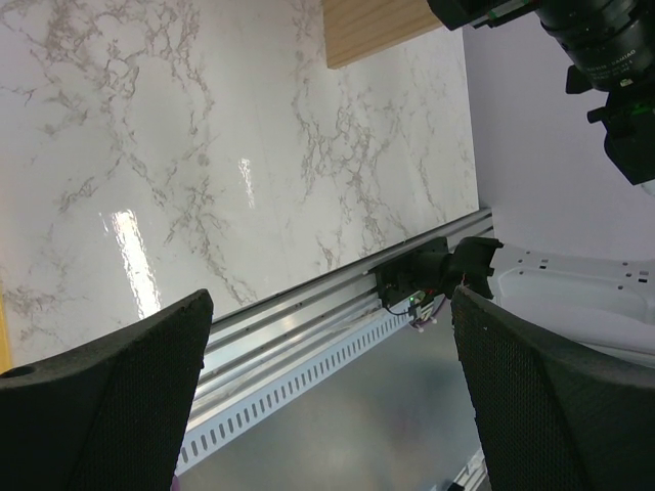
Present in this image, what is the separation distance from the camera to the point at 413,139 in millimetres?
673

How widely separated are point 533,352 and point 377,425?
0.597m

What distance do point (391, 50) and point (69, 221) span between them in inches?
20.29

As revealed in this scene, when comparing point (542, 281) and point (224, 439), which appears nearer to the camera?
point (224, 439)

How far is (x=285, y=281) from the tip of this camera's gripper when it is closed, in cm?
35.4

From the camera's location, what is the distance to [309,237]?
52.3 centimetres

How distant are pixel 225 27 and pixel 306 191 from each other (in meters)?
0.205

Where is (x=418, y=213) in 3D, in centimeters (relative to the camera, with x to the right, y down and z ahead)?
(14.5, -5.8, 68.9)

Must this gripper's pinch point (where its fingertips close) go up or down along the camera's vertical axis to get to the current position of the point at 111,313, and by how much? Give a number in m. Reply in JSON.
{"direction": "down", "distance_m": 0.042}

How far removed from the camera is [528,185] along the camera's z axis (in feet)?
2.635

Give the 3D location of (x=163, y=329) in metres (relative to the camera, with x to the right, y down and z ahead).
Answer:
(-0.046, 0.023, 0.109)

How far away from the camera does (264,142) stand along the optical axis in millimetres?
470

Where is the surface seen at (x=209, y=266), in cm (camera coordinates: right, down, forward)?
(-13.2, 2.1, 42.7)

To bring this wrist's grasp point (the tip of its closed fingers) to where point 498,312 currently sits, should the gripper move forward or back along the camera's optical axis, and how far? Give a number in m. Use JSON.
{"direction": "back", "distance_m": 0.034}

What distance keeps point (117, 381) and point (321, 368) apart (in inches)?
18.78

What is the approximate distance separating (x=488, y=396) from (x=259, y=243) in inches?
15.05

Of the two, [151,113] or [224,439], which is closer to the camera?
[151,113]

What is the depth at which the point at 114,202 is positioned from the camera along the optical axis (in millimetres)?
361

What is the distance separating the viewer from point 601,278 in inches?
18.41

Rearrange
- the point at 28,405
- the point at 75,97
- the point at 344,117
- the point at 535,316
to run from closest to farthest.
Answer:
1. the point at 28,405
2. the point at 75,97
3. the point at 344,117
4. the point at 535,316

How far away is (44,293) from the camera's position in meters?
0.327

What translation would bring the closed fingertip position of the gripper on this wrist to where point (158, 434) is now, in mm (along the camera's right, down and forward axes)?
(-45, 31, -44)

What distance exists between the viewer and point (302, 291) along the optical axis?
1.700 ft

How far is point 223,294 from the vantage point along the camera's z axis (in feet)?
1.444

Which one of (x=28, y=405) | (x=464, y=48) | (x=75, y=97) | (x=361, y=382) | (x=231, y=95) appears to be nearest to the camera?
(x=28, y=405)

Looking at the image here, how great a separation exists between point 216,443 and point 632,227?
0.752 metres

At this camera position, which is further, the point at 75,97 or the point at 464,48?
the point at 464,48
